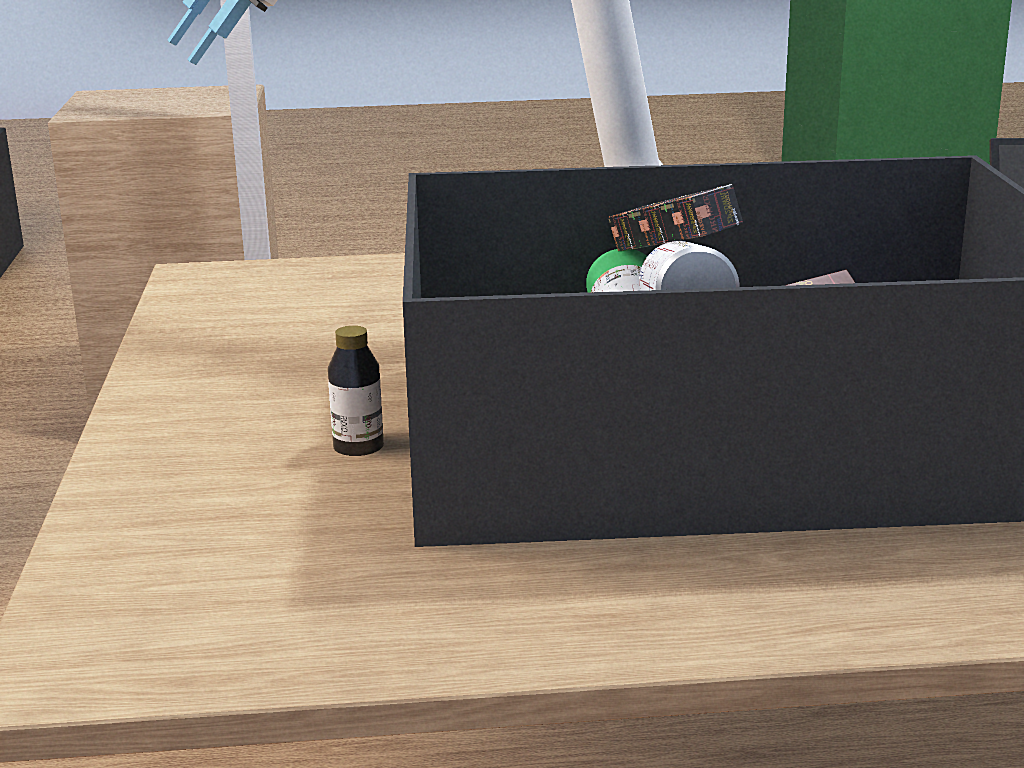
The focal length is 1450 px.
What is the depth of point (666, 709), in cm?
105.0
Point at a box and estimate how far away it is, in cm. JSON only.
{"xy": [677, 219], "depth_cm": 135.5}
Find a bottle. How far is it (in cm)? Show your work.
Position in the image: (355, 394)
Endpoints: (350, 326), (359, 455)
Apparent span = √((359 - 350)² + (455 - 326)²) = 129 px
Actual span ≈ 12.5 cm
Depth = focal length · actual span / apparent span = 1450 · 12.5 / 129 = 140.5 cm
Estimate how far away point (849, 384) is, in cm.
119.4
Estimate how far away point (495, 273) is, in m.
1.553
